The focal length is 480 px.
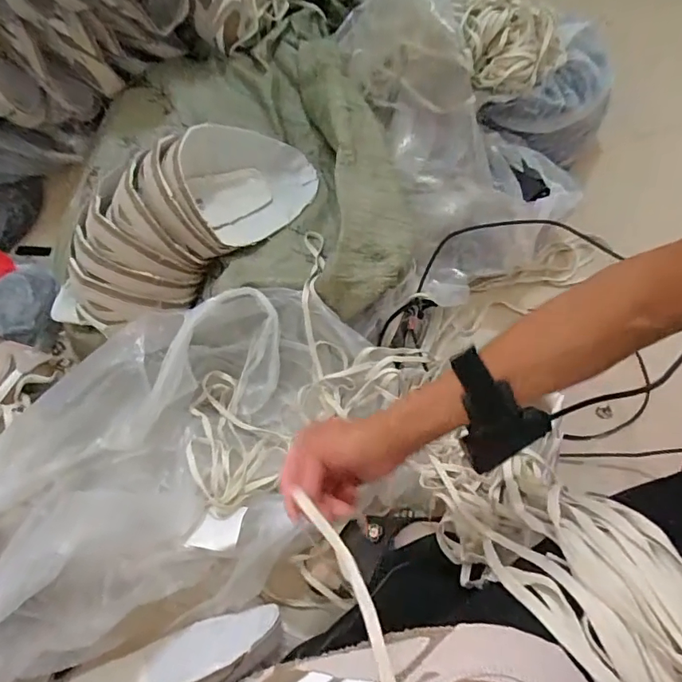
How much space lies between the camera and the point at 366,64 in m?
0.782

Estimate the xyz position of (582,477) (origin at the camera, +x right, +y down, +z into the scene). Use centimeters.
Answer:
(32.3, 18.3, 64.1)

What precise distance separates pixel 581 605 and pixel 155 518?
1.382ft

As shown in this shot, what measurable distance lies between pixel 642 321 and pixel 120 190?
56.8 cm

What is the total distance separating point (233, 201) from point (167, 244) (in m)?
0.164

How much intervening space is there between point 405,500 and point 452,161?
48.9 cm

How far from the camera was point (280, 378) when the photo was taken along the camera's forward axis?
25.97 inches

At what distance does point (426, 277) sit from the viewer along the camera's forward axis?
694 millimetres

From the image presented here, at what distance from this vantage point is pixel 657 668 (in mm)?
241

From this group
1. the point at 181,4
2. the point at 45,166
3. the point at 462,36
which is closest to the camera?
the point at 462,36

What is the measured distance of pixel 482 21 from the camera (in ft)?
2.240

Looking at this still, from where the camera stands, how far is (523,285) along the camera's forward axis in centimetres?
75.5

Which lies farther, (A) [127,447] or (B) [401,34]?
(B) [401,34]

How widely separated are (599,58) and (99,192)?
0.762 meters

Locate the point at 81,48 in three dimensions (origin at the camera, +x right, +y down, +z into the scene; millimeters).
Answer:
(-399, -451, 738)

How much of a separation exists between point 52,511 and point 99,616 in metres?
0.111

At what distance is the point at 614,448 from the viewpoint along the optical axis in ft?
2.068

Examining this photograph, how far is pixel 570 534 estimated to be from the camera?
0.311 m

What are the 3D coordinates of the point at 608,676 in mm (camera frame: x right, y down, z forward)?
(136, 171, 245)

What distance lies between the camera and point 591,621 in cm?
25.9

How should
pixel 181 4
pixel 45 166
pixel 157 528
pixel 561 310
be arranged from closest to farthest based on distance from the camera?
pixel 561 310
pixel 157 528
pixel 181 4
pixel 45 166

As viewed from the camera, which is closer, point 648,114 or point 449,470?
point 449,470

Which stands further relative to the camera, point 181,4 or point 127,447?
point 181,4
